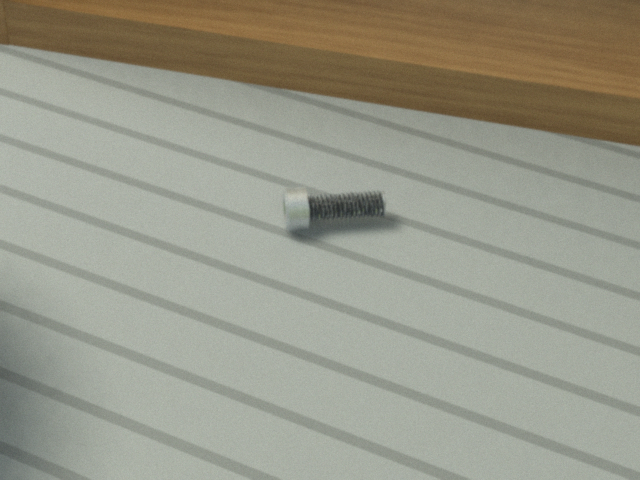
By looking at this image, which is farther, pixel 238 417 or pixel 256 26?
pixel 256 26

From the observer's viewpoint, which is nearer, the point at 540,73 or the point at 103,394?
the point at 103,394

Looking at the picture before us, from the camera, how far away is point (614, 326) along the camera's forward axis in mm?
428

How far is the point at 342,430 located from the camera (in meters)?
0.396

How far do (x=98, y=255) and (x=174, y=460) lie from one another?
0.085m

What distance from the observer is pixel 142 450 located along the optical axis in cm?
39.0

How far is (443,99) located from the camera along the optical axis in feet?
1.662

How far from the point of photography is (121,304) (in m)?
0.434

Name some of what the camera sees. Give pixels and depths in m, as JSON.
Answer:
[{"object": "bolt", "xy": [328, 206], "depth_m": 0.457}]

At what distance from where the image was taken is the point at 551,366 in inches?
16.34

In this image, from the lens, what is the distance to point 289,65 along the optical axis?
0.516 meters

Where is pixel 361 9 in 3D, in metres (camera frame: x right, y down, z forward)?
(0.014, -0.076, 0.529)

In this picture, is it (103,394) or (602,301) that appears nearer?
(103,394)

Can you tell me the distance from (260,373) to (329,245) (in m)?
0.057

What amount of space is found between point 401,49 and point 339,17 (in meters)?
0.028

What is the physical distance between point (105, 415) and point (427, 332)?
0.290 ft

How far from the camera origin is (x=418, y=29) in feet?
1.703

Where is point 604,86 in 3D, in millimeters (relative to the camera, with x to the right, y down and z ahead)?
(88, -47, 492)
